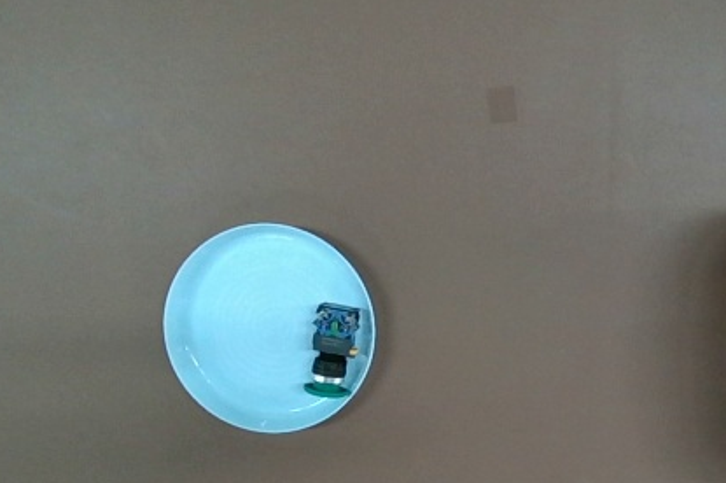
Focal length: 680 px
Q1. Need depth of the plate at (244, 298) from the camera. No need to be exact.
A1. That's 24 in.

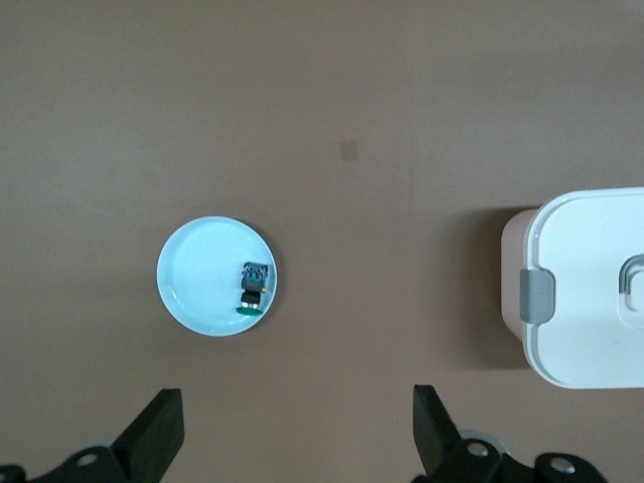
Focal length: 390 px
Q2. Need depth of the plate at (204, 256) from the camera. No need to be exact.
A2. That's 24 in.

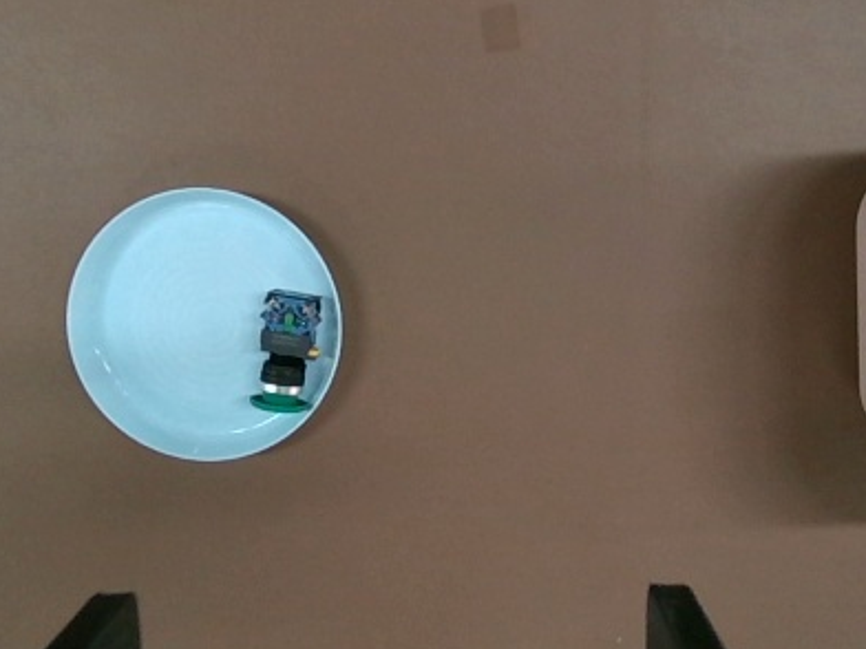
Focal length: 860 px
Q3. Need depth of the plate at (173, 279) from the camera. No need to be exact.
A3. That's 23 in.

